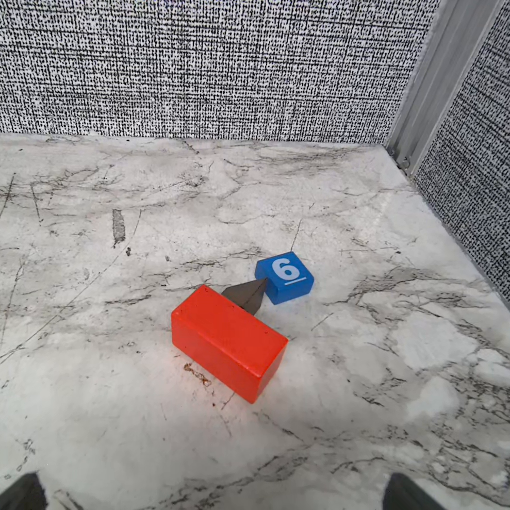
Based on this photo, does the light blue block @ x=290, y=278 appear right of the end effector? yes
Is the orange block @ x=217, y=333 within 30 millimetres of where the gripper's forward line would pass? yes
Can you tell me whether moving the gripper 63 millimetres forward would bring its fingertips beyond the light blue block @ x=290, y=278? no
